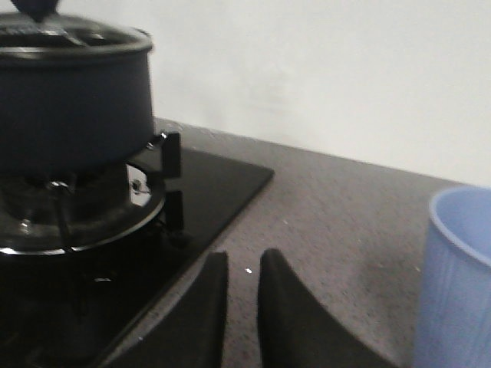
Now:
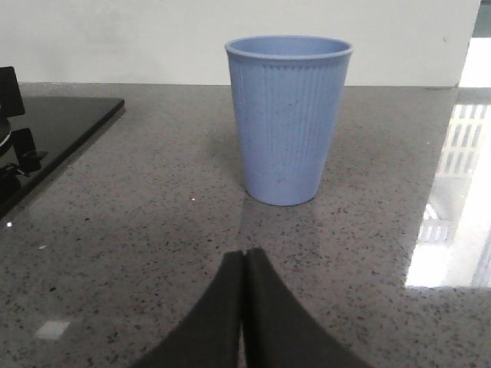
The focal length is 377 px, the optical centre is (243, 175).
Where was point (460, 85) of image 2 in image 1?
out of view
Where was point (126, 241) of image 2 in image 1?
out of view
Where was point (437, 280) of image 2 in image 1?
out of view
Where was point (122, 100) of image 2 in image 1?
[271, 172]
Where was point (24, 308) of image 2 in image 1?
out of view
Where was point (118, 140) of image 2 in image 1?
[261, 231]
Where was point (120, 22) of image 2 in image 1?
[288, 85]
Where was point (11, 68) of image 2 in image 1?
[177, 135]
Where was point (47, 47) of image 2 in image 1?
[213, 97]
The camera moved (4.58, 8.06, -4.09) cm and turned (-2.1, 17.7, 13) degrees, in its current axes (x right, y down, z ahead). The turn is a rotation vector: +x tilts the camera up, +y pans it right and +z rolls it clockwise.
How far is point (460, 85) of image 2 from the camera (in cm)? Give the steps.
In image 1: out of view, so can't triangulate
Estimated depth ≈ 54.5 cm
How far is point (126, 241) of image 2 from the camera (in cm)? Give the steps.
In image 1: out of view, so can't triangulate
Estimated depth ≈ 23.4 cm
